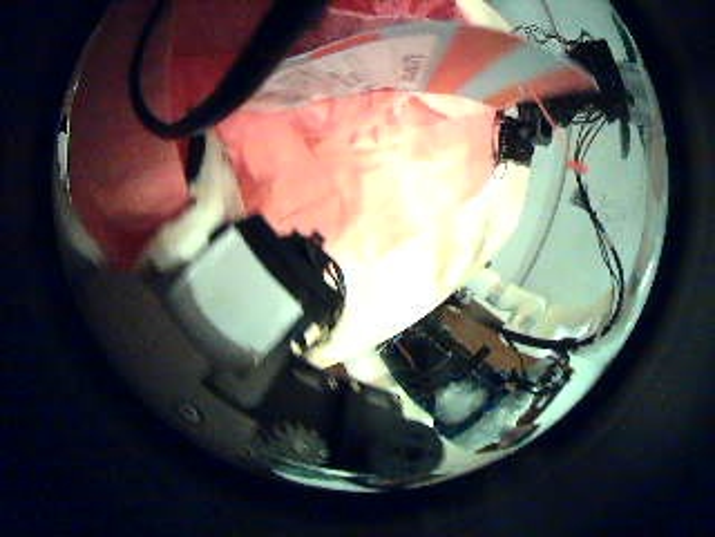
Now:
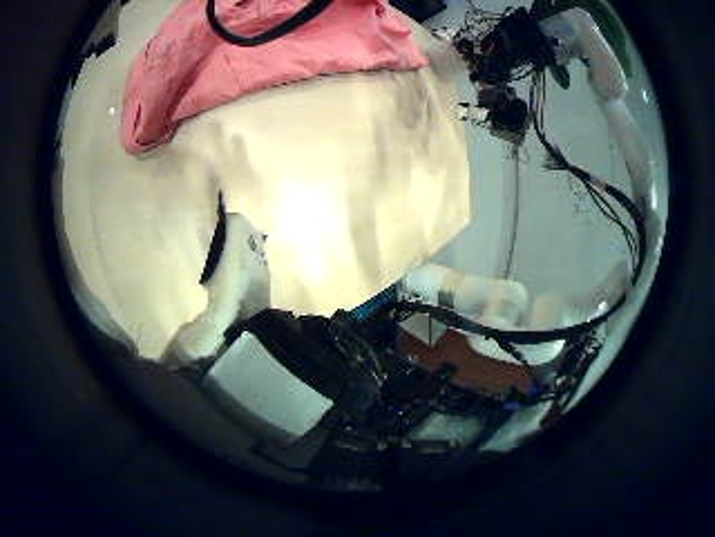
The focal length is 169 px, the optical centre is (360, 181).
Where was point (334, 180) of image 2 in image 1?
[451, 239]
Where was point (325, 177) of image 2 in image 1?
[446, 240]
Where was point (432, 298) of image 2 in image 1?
[483, 295]
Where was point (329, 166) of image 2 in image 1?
[450, 231]
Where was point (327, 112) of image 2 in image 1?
[458, 186]
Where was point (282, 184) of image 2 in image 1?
[420, 257]
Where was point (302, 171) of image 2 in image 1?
[434, 242]
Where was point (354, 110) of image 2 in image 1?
[474, 174]
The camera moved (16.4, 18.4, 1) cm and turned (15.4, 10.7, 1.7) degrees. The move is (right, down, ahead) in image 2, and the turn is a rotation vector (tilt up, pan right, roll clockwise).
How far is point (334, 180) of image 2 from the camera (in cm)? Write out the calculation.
Match in image 1: (451, 239)
Lens distortion: too large to triangulate
Estimated depth ≈ 26.4 cm
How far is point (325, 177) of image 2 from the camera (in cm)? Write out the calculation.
Match in image 1: (446, 240)
Lens distortion: too large to triangulate
Estimated depth ≈ 25.5 cm
